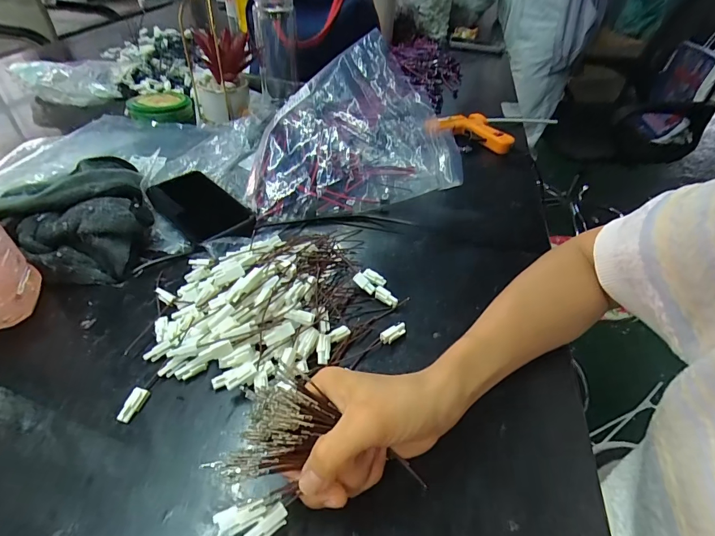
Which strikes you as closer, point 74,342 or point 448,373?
point 448,373

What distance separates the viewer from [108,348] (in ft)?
1.100

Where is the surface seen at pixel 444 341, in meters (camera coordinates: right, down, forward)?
(0.080, 0.068, 0.356)

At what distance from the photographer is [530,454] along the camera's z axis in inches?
11.40

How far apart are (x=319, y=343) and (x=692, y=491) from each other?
10.15 inches

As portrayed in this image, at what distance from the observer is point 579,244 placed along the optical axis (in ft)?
1.173

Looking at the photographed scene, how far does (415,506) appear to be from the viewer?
0.841 feet

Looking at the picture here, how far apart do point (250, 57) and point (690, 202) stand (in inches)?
29.08

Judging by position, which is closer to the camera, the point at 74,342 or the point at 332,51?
the point at 74,342

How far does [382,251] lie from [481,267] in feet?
0.362

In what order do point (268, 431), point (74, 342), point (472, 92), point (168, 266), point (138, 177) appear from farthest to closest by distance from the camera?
1. point (472, 92)
2. point (138, 177)
3. point (168, 266)
4. point (74, 342)
5. point (268, 431)

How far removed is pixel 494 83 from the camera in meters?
0.991

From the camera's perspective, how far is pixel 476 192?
1.774 ft

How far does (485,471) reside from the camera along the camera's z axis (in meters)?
0.274

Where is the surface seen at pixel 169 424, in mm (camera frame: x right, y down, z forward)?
(-141, 117, 291)

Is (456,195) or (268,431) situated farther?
(456,195)

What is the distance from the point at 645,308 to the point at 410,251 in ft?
0.730

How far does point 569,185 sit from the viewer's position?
1758mm

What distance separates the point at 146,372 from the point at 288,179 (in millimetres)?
267

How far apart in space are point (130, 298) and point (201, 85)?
435 mm

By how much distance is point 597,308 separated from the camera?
33.9cm

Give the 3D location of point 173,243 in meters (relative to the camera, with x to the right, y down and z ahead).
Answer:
(-0.207, -0.028, 0.437)

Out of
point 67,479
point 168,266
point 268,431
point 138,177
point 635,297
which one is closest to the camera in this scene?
point 268,431
